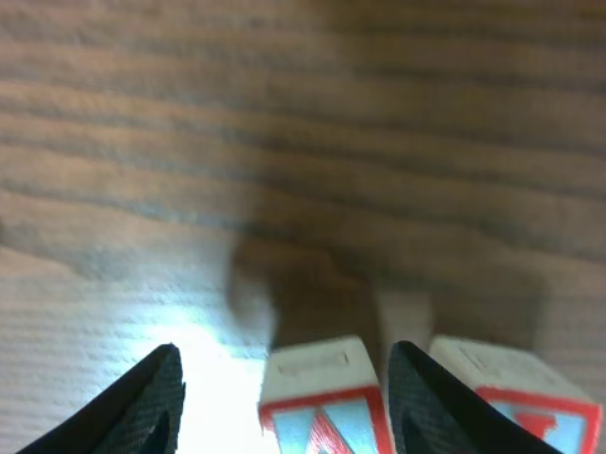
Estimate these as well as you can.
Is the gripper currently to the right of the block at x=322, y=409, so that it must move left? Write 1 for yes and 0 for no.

0

